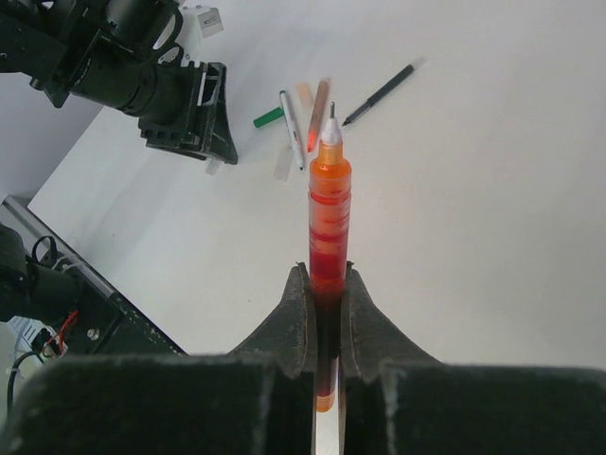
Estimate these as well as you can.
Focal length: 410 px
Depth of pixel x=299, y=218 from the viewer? 45.1 centimeters
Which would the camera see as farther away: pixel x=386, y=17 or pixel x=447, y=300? pixel x=386, y=17
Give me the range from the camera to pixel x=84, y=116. 77.6 centimeters
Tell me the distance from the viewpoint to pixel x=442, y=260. 36.1 centimeters
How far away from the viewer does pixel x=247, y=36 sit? 63.3 centimeters
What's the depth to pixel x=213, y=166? 54.7 centimeters
